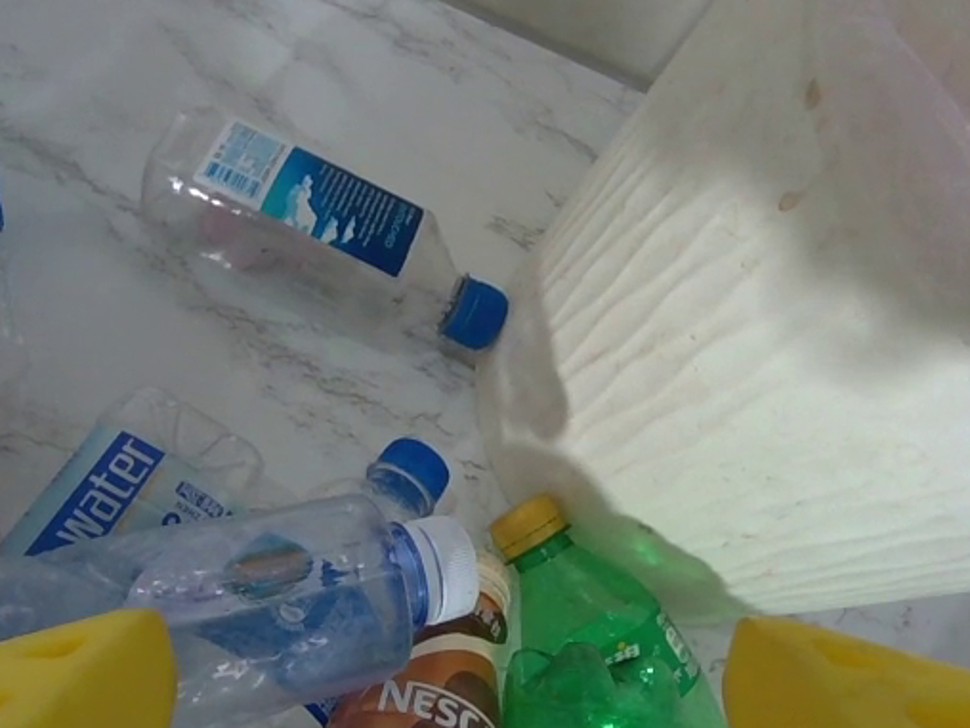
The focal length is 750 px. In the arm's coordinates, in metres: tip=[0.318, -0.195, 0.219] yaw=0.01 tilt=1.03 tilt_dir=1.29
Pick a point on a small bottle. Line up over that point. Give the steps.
Small bottle: pixel (251, 203)
Spot straight below the gripper: (256, 713)
Offset right in the image ≈ -0.017 m
Offset up in the image ≈ 0.192 m
Image right, in the arm's axes = (cos(yaw), sin(yaw)) = (cos(0.01), sin(0.01)) = (1.000, 0.010)
Image up, in the arm's axes = (-sin(yaw), cos(yaw)) = (-0.010, 1.000)
Move = offset right × image right + offset up × image up = -0.017 × (1.000, 0.010) + 0.192 × (-0.010, 1.000) = (-0.019, 0.192) m
Goal = tip + move = (0.318, -0.195) + (-0.019, 0.192) = (0.299, -0.003) m
Distance to move = √((-0.019)² + 0.192²) = 0.193 m
Already lined up (within 0.02 m)? 0.193 ≥ 0.02, so no
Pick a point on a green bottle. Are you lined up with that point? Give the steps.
Green bottle: pixel (579, 600)
Spot straight below the gripper: (256, 713)
Offset right in the image ≈ 0.133 m
Offset up in the image ≈ 0.051 m
Image right, in the arm's axes = (cos(yaw), sin(yaw)) = (cos(0.01), sin(0.01)) = (1.000, 0.010)
Image up, in the arm's axes = (-sin(yaw), cos(yaw)) = (-0.010, 1.000)
Move = offset right × image right + offset up × image up = 0.133 × (1.000, 0.010) + 0.051 × (-0.010, 1.000) = (0.132, 0.052) m
Goal = tip + move = (0.318, -0.195) + (0.132, 0.052) = (0.450, -0.143) m
Distance to move = √(0.132² + 0.052²) = 0.142 m
Lined up (within 0.02 m)? 0.142 ≥ 0.02, so no
